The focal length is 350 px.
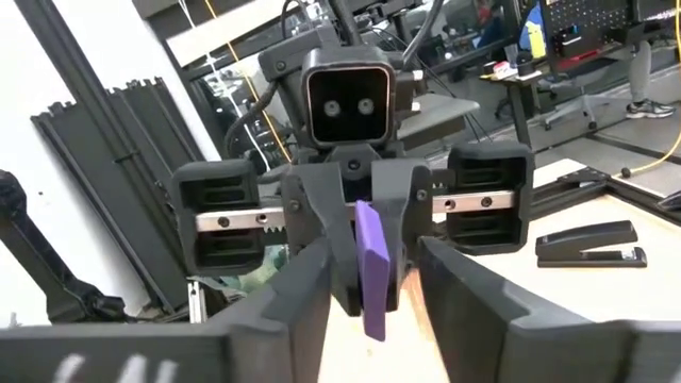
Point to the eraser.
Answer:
[370, 266]

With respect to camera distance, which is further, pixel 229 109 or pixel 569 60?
pixel 229 109

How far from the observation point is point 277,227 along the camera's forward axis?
18.2 centimetres

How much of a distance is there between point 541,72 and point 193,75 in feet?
9.874

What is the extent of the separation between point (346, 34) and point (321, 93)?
0.264ft

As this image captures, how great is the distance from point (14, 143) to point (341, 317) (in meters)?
2.937

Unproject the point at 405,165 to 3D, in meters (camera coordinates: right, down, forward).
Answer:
(0.028, -0.012, 0.162)

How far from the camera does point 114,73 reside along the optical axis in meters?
2.781

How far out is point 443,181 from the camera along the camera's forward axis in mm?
178

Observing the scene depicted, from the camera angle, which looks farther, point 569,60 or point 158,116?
point 158,116

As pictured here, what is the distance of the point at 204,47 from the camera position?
3.240 metres

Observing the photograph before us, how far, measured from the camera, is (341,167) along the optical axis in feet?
0.564

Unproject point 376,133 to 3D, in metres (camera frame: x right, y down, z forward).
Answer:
(0.015, -0.030, 0.179)

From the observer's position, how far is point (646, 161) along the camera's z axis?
2123mm

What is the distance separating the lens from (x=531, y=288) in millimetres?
451

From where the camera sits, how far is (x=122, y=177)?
1.803 feet

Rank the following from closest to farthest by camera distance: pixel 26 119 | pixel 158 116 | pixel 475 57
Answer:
pixel 26 119 < pixel 158 116 < pixel 475 57

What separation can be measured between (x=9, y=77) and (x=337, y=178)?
335.2cm
